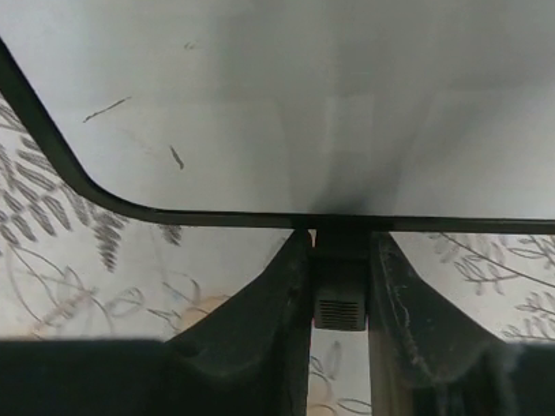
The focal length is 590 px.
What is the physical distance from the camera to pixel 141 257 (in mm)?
168

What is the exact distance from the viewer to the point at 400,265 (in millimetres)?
116

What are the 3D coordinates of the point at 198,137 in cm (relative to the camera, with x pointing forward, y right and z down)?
(10.2, -1.3, -1.2)

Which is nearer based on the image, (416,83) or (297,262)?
(416,83)

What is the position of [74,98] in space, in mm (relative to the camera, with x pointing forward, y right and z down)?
(96, -32, -17)

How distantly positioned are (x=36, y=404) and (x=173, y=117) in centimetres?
6.8

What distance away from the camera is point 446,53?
7.4 centimetres

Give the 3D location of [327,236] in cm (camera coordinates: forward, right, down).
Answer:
(13.4, 1.2, 0.6)

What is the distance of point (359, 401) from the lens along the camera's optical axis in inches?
6.44

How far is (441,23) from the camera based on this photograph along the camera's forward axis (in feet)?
0.228

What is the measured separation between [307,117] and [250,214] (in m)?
0.043

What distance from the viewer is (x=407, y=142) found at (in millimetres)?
94

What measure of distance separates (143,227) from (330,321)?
2.31 inches

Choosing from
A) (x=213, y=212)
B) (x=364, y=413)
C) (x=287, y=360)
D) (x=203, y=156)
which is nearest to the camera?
(x=287, y=360)

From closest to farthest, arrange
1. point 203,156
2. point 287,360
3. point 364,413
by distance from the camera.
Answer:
point 287,360, point 203,156, point 364,413

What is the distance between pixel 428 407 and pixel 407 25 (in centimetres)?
4.6

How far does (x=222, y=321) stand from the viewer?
9.0 cm

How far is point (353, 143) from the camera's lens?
0.314 ft

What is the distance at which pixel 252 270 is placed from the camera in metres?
0.165

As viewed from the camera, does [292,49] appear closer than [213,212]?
Yes

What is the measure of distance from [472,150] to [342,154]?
0.071 ft

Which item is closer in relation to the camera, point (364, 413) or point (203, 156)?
point (203, 156)

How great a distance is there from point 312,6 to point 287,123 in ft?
0.085
